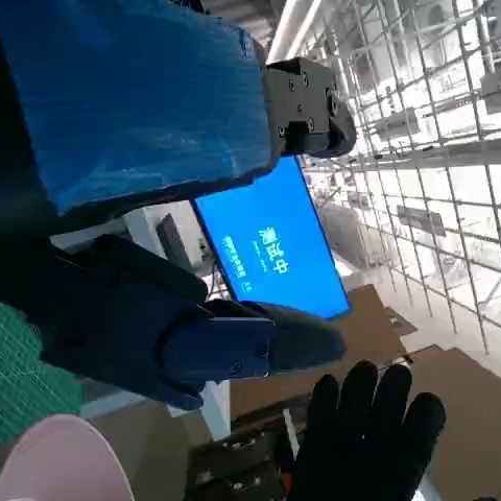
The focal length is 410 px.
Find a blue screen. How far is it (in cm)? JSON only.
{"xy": [276, 245], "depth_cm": 124.9}
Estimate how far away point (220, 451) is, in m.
2.556
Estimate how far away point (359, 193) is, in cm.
584.2
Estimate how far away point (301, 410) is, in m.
3.176
